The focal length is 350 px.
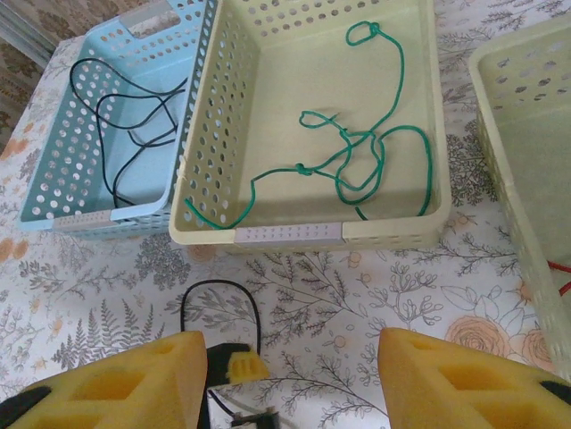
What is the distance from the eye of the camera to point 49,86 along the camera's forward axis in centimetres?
64.7

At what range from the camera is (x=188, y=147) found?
11.94 inches

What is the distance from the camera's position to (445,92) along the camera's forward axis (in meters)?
0.320

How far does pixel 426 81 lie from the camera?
0.327m

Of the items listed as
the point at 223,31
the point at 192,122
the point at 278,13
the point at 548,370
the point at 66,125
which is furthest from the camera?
the point at 66,125

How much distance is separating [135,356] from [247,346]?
0.618 ft

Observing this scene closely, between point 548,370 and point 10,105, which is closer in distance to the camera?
point 548,370

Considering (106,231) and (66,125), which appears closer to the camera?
(106,231)

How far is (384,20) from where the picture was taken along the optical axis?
376 mm

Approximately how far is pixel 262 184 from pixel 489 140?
0.210 m

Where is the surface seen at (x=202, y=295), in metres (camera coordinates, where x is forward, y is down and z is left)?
(0.342, 0.080, 0.084)

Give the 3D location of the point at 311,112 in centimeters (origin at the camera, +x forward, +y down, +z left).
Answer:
(35.3, -10.3, -2.4)

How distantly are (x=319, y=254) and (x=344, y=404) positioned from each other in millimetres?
119

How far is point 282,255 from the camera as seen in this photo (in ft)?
1.065

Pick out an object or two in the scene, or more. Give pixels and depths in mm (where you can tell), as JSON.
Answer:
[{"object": "green cable", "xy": [350, 147]}, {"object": "cream basket", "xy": [294, 234], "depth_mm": 232}, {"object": "blue basket", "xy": [53, 192], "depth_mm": 405}]

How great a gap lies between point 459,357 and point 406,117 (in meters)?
0.287

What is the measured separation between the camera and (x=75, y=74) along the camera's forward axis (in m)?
0.451

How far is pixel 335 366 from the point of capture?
0.886 ft
